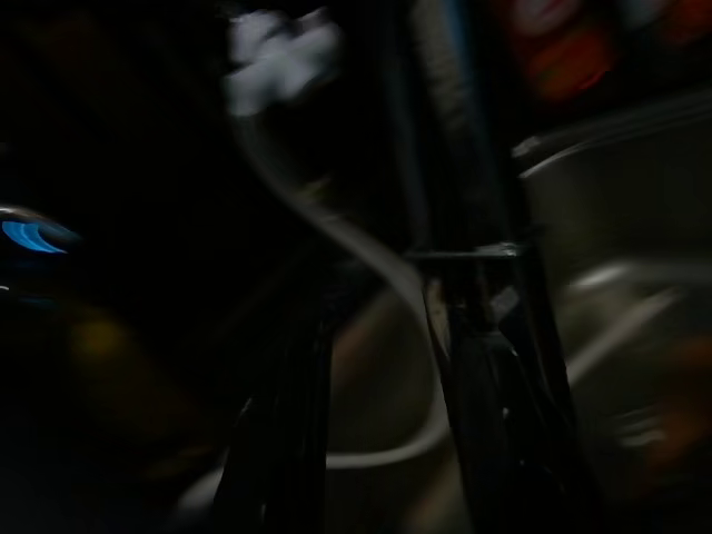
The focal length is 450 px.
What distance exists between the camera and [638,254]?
0.51 meters

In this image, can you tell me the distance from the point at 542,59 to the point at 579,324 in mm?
322

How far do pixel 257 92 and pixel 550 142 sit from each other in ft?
1.25

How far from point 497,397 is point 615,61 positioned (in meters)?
0.59

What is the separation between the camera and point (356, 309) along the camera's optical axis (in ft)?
1.55

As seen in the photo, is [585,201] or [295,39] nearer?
[295,39]

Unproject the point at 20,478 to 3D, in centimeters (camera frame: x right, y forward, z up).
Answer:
(-19.5, 25.5, -12.2)

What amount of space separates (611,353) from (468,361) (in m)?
0.50

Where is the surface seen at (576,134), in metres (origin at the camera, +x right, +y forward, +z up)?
(0.256, 0.498, 0.156)

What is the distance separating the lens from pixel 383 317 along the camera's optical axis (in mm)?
463

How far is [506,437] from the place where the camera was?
68 mm

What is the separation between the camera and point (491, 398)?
0.07m

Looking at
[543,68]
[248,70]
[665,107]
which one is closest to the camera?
[248,70]

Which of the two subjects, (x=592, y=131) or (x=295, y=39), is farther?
(x=592, y=131)

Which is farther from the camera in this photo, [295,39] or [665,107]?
[665,107]

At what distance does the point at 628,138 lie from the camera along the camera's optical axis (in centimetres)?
44.8

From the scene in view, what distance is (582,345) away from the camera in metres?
0.52

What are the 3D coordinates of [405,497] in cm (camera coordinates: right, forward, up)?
(5.4, 45.4, -23.7)

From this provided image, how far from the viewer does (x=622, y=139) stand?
1.484 feet

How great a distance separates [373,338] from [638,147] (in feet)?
1.10

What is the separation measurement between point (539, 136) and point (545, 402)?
0.55 m

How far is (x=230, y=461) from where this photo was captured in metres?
0.07

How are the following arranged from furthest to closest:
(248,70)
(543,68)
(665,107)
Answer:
(543,68)
(665,107)
(248,70)
